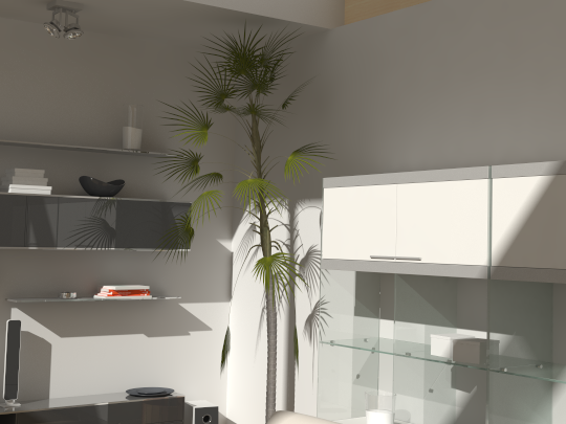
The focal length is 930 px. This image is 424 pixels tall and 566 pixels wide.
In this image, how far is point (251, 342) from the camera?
6.16m

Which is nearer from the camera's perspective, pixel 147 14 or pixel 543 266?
pixel 543 266

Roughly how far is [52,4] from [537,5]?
2.61 m

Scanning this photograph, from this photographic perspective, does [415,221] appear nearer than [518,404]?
No

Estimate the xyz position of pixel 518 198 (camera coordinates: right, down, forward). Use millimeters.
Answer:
(954, -54, 3705)

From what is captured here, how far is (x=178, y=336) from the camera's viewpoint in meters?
6.20

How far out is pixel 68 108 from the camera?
19.1 ft

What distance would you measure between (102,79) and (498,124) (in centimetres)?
270

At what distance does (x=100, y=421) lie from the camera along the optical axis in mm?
5590

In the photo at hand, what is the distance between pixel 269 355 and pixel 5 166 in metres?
1.90

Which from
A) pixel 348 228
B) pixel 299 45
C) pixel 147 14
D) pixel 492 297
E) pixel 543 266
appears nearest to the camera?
pixel 543 266

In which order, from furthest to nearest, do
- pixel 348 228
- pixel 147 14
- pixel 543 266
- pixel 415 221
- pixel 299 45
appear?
1. pixel 299 45
2. pixel 147 14
3. pixel 348 228
4. pixel 415 221
5. pixel 543 266

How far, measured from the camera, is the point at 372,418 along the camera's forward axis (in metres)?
4.61

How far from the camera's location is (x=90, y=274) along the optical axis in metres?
5.88

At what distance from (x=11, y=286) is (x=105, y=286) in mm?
534

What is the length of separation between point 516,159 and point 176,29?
245 cm

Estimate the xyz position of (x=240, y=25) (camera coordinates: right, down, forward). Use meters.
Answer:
(-0.25, -1.11, 5.55)

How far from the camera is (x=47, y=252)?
5.74 metres

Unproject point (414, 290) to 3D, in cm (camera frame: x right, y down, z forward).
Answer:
(63, 37, 440)

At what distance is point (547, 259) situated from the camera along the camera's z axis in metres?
3.57

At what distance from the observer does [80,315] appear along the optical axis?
19.2ft

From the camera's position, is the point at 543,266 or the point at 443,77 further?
the point at 443,77

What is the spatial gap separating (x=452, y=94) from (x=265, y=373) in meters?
2.32
